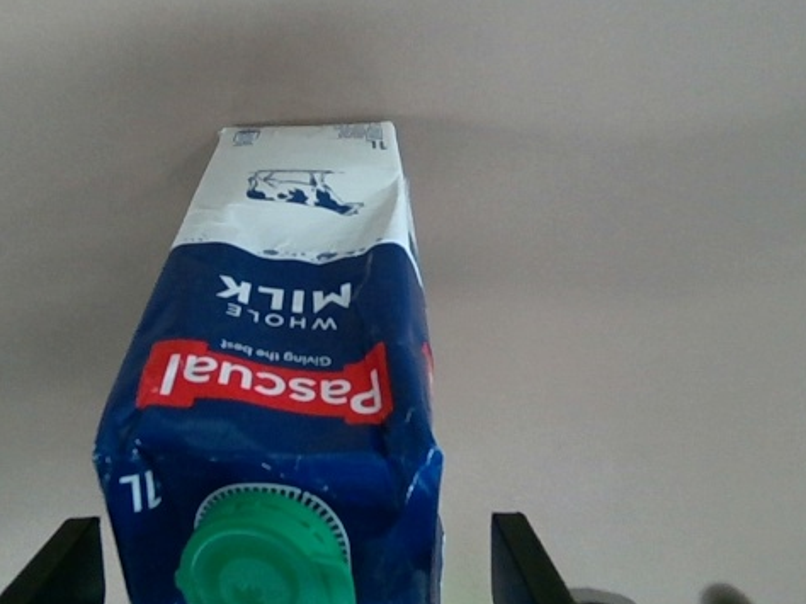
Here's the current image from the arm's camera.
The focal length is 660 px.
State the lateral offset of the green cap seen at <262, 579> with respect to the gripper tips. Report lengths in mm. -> Left by 4 millimetres
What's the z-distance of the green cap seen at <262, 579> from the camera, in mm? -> Around 119 millimetres
